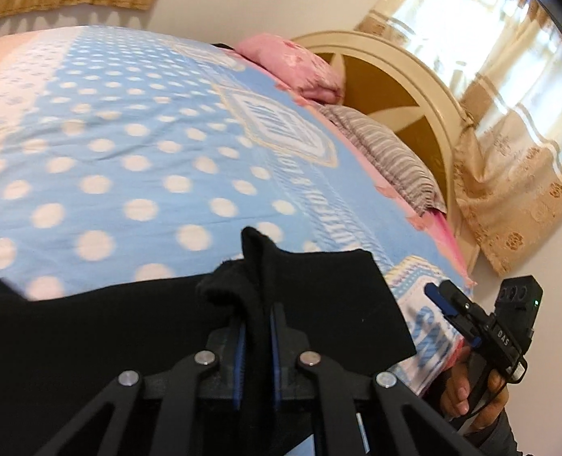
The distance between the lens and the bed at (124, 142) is 24.3 cm.
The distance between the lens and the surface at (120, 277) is 15.3 cm.
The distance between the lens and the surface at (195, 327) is 14.0 cm.
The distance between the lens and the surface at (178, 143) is 29.4 cm.
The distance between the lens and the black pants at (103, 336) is 11.0 cm.
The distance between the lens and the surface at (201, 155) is 30.5 cm.
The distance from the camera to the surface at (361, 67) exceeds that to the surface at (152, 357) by 99.2 cm.
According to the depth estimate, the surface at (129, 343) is 11.6 cm from the camera.
